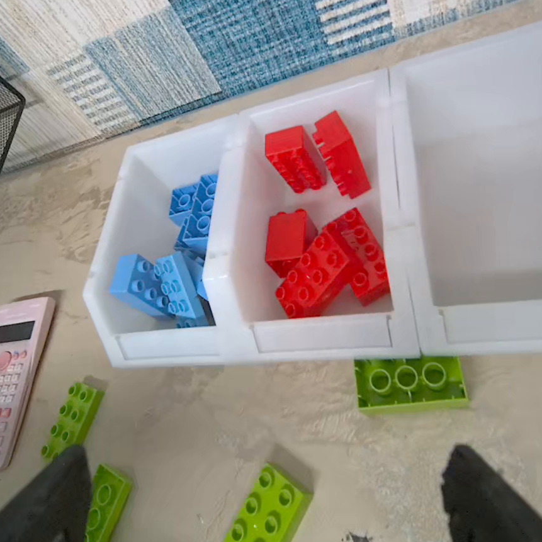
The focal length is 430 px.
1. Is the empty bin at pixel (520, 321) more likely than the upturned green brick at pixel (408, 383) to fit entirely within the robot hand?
no
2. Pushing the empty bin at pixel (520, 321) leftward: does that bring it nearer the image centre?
yes
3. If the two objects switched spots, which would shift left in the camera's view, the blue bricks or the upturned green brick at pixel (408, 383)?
the upturned green brick
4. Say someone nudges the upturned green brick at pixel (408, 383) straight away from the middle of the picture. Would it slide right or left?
right
